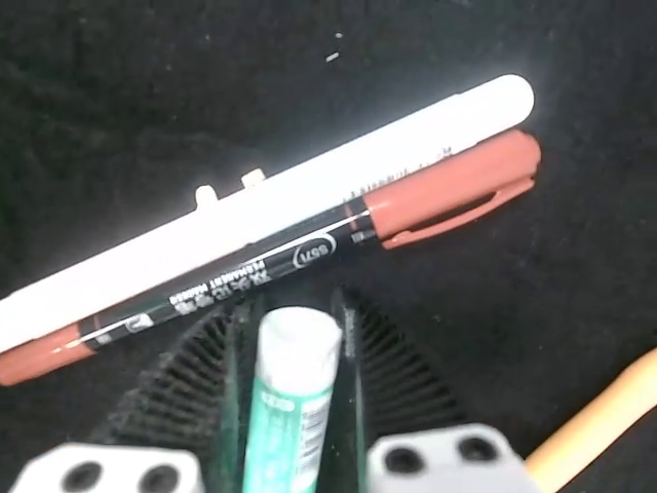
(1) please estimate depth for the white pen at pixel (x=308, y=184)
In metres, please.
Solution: 0.110 m.
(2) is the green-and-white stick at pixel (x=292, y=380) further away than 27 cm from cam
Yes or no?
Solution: No.
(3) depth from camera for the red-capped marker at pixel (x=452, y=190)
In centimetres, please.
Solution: 10.9 cm.
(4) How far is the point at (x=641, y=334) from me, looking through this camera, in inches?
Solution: 5.1 in.
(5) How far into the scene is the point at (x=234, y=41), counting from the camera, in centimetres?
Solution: 10.4 cm.
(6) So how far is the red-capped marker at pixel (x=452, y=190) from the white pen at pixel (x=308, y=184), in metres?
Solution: 0.034 m.
